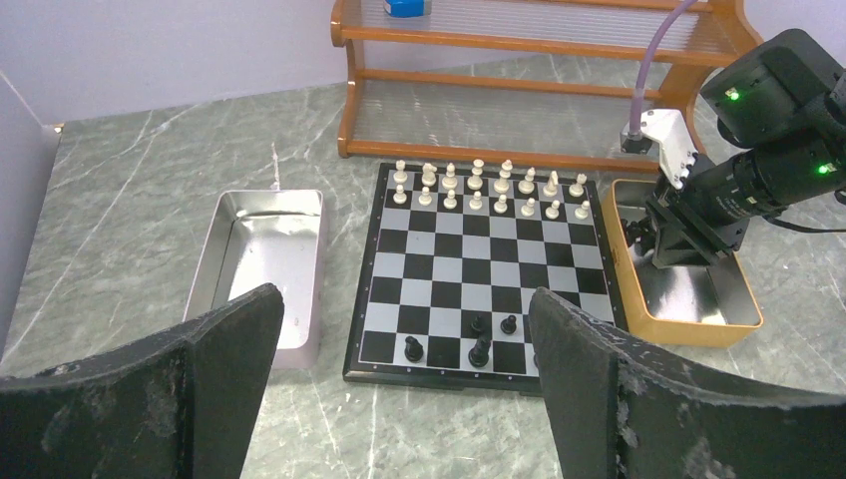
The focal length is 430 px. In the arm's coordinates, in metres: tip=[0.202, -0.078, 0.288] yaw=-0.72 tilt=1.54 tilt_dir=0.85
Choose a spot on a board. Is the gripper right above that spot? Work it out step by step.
Board: at (456, 264)
Where the gripper would land: (395, 458)
Offset right in the picture ~ 0.057 m
Offset up in the picture ~ 0.193 m
Picture right, in the arm's axes = (cos(yaw), sin(yaw)) = (cos(-0.72), sin(-0.72)) = (0.752, -0.659)
Picture up, in the arm's axes = (-sin(yaw), cos(yaw)) = (0.659, 0.752)
Move = offset right * picture right + offset up * picture up = 0.057 * (0.752, -0.659) + 0.193 * (0.659, 0.752) = (0.170, 0.108) m
Target = tip + move = (0.202, -0.078) + (0.170, 0.108) = (0.372, 0.030) m
Distance to move = sqrt(0.170**2 + 0.108**2) = 0.201 m
Lined up (within 0.02 m)? 0.201 >= 0.02, so no
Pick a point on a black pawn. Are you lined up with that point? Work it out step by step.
Black pawn: at (412, 344)
Where the gripper would land: (395, 458)
Offset right in the picture ~ 0.011 m
Offset up in the picture ~ 0.089 m
Picture right, in the arm's axes = (cos(yaw), sin(yaw)) = (cos(-0.72), sin(-0.72)) = (0.752, -0.659)
Picture up, in the arm's axes = (-sin(yaw), cos(yaw)) = (0.659, 0.752)
Move = offset right * picture right + offset up * picture up = 0.011 * (0.752, -0.659) + 0.089 * (0.659, 0.752) = (0.067, 0.060) m
Target = tip + move = (0.202, -0.078) + (0.067, 0.060) = (0.269, -0.018) m
Distance to move = sqrt(0.067**2 + 0.060**2) = 0.090 m
Lined up (within 0.02 m)? 0.090 >= 0.02, so no
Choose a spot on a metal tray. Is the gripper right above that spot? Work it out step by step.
Metal tray: at (265, 239)
Where the gripper would land: (395, 458)
Offset right in the picture ~ -0.165 m
Offset up in the picture ~ 0.232 m
Picture right, in the arm's axes = (cos(yaw), sin(yaw)) = (cos(-0.72), sin(-0.72)) = (0.752, -0.659)
Picture up, in the arm's axes = (-sin(yaw), cos(yaw)) = (0.659, 0.752)
Move = offset right * picture right + offset up * picture up = -0.165 * (0.752, -0.659) + 0.232 * (0.659, 0.752) = (0.029, 0.283) m
Target = tip + move = (0.202, -0.078) + (0.029, 0.283) = (0.231, 0.205) m
Distance to move = sqrt(0.029**2 + 0.283**2) = 0.284 m
Lined up (within 0.02 m)? 0.284 >= 0.02, so no
